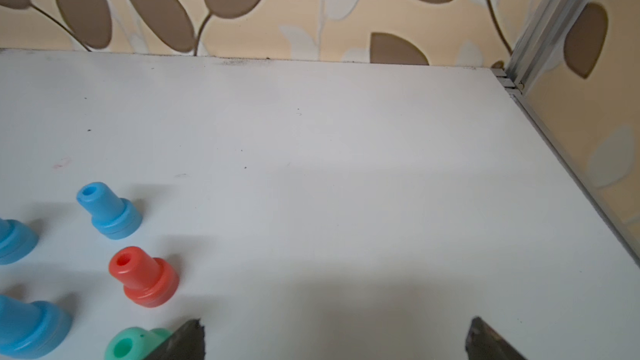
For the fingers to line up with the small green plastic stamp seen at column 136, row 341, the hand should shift 9.2 centimetres left.
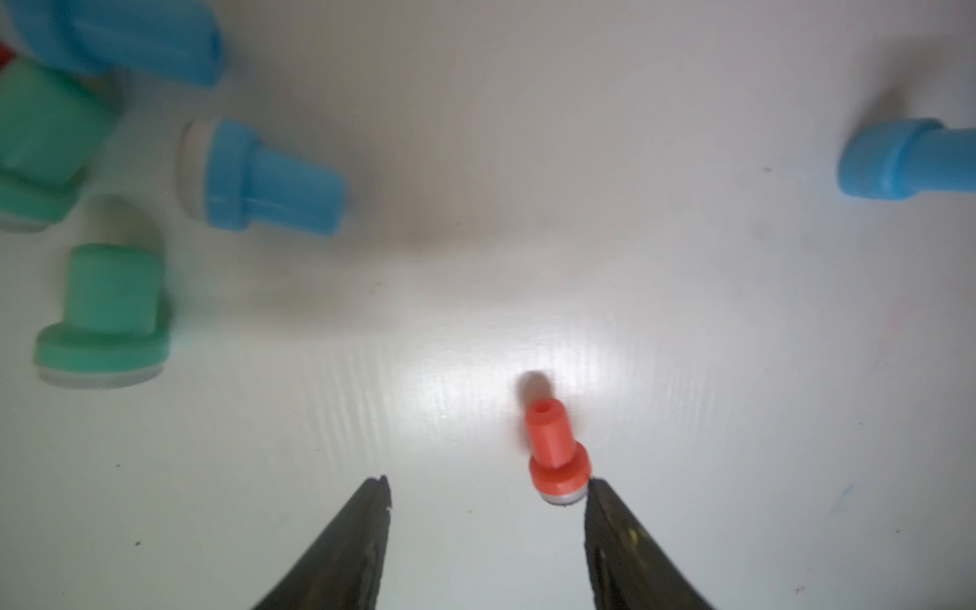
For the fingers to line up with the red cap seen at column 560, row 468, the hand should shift 3.1 centimetres right.
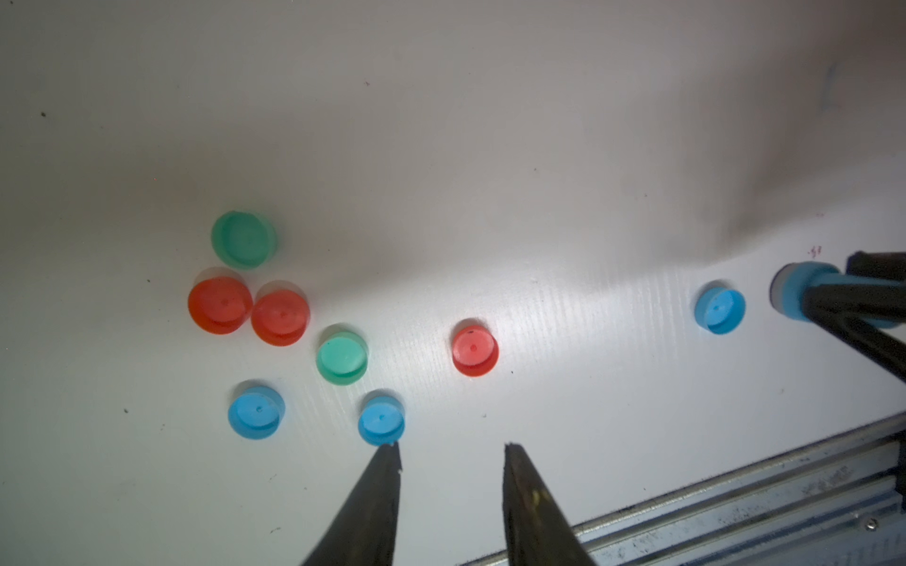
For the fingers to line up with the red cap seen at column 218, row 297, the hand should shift 11.6 centimetres left.
